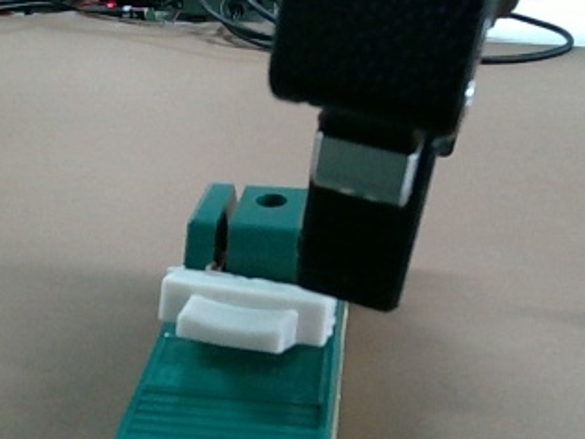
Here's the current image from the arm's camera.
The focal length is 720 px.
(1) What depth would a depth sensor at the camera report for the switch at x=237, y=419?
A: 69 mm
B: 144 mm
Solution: B
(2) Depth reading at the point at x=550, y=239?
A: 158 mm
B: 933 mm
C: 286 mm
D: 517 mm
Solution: C
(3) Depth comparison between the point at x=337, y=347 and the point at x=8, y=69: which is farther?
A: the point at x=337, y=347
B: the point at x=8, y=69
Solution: B
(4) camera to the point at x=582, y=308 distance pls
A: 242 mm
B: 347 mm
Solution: A
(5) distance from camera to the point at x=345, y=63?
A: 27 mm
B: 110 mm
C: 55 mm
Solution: B
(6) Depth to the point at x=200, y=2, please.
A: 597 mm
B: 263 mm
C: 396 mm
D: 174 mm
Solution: A
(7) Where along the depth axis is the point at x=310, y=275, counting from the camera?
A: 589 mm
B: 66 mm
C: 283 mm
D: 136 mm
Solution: D
